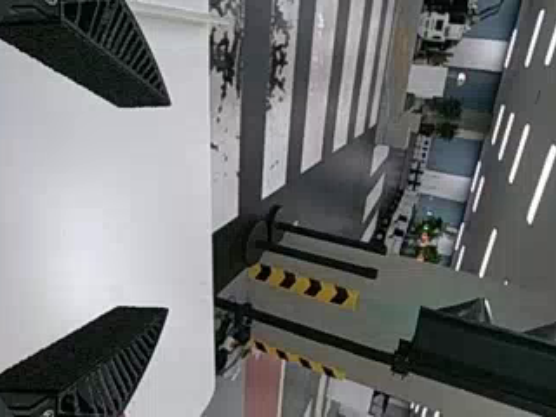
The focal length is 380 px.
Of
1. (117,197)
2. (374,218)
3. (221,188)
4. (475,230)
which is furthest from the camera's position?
(475,230)

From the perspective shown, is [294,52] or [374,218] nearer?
[294,52]

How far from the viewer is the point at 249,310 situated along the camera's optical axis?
1860 millimetres

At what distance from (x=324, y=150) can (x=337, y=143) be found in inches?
20.49

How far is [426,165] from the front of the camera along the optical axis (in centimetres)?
1443.1

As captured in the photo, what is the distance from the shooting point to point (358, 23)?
392.7cm

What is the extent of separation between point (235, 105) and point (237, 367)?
6.370ft

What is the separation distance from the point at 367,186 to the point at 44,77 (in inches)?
262.29

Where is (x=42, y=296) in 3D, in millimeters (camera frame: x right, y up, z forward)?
(-246, -92, 411)

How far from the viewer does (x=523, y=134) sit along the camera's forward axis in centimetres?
732.1

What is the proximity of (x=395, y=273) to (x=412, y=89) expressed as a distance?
642.7 cm

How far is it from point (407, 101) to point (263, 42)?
7538mm

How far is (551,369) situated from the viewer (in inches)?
55.43

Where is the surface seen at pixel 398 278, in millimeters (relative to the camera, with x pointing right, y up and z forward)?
(910, -530, 2777)

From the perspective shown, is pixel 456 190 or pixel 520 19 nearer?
pixel 520 19

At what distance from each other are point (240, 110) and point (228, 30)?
16.85 inches

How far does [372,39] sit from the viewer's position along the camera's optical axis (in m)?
4.609

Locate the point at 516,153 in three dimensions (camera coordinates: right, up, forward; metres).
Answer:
(5.123, 1.176, 7.687)

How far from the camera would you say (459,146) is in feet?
45.122

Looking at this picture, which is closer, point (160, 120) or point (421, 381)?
point (160, 120)

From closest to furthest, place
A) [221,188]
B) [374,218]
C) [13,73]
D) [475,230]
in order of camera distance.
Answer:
[13,73] < [221,188] < [374,218] < [475,230]

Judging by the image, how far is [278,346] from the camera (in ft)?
9.357

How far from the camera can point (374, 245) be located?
9.101 ft
